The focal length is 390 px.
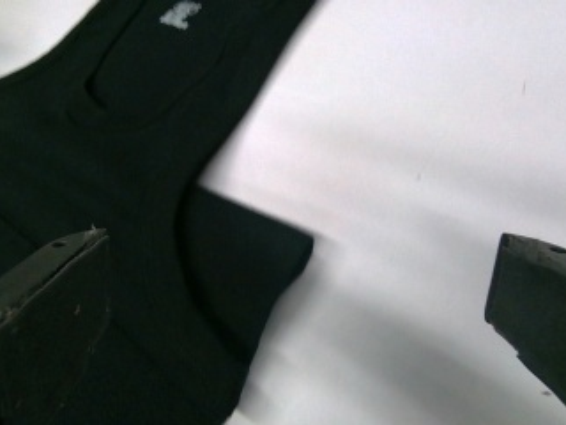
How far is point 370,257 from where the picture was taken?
15.7 cm

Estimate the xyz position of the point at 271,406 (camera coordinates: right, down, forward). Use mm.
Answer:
(-4, 71, 141)

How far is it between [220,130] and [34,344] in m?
0.163

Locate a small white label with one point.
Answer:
(179, 13)

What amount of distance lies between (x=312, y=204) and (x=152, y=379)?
10.0cm

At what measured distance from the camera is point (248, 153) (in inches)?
7.82

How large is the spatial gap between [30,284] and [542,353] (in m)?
0.097

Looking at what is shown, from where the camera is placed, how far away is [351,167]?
0.584 feet

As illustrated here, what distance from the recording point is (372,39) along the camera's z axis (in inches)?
8.24

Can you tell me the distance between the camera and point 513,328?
0.285ft

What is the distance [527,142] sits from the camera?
0.160m

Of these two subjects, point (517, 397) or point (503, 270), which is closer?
point (503, 270)

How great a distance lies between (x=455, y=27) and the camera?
0.197 meters

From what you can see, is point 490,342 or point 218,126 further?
point 218,126

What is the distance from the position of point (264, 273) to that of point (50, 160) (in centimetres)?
16.7

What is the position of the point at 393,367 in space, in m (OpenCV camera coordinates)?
(0.038, 0.054, 0.137)

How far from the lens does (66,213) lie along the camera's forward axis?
208 millimetres

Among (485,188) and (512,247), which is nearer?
(512,247)
